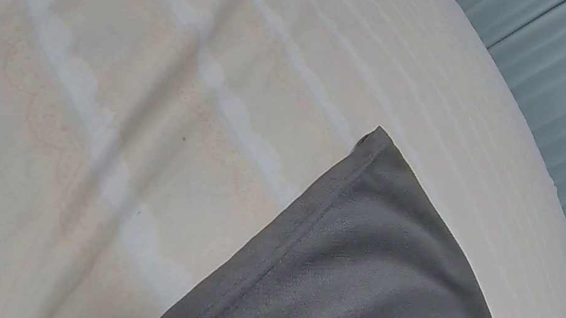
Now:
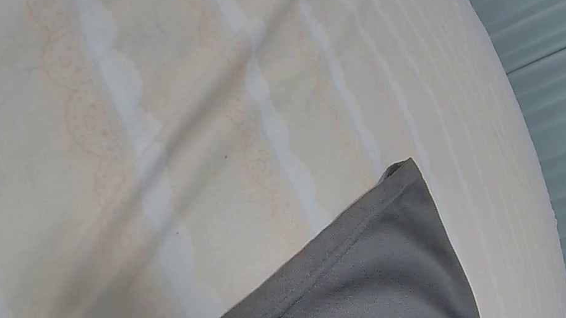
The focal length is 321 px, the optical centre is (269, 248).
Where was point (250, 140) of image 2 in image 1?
[208, 122]
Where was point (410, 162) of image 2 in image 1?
[379, 131]
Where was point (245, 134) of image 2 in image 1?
[202, 117]
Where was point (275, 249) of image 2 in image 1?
[242, 222]
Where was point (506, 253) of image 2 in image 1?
[502, 220]
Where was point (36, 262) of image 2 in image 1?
[5, 248]
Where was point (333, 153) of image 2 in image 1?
[296, 129]
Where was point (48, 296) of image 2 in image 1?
[17, 278]
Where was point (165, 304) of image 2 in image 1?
[131, 280]
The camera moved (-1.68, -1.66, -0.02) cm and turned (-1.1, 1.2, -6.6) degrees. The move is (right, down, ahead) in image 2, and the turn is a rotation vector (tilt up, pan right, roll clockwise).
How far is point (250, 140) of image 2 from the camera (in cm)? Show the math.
In image 1: (208, 122)
Lens distortion: too large to triangulate
Depth by eye ≈ 14.9 cm
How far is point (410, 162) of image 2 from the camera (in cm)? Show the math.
In image 1: (379, 131)
Lens distortion: too large to triangulate
Depth by eye ≈ 21.0 cm
